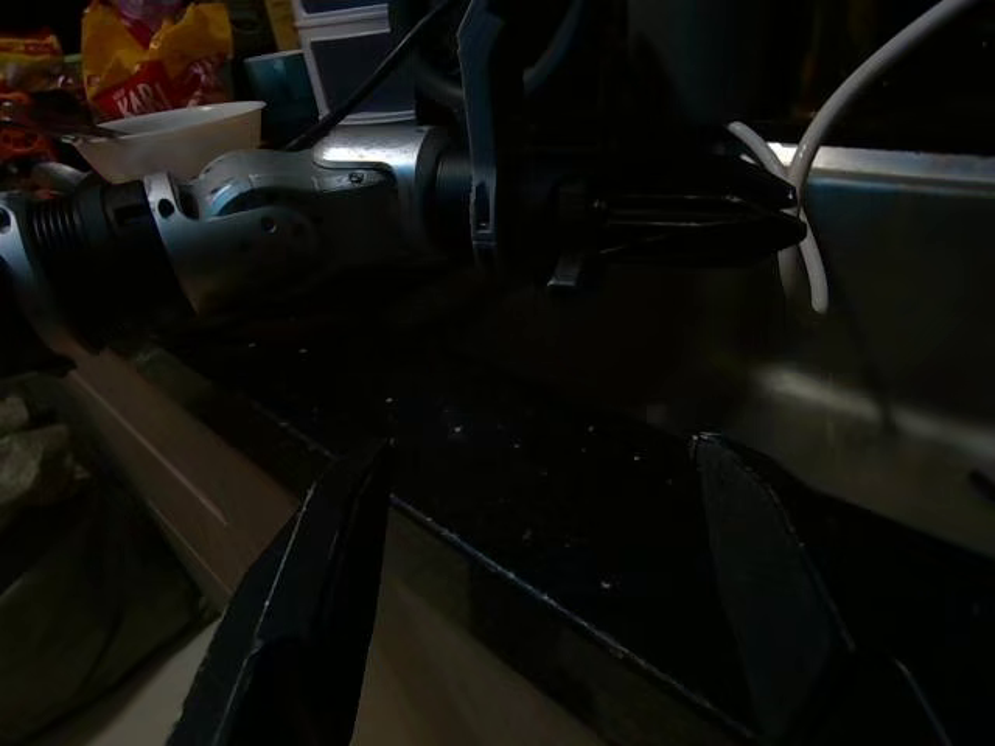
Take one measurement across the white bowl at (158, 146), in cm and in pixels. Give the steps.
Actual size ≈ 13.4 cm
Edges: (82, 156), (260, 134)
Size in the image = sqrt((260 - 82)^2 + (156 - 134)^2) = 179 px
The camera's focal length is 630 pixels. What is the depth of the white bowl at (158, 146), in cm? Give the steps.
Distance = focal length * actual size / size in the image = 630 * 13.4 / 179 = 47.2 cm
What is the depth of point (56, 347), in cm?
22.9
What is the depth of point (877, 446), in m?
0.482
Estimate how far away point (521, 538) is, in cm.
15.1
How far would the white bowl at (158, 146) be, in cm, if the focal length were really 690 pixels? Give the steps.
Distance = focal length * actual size / size in the image = 690 * 13.4 / 179 = 51.7 cm
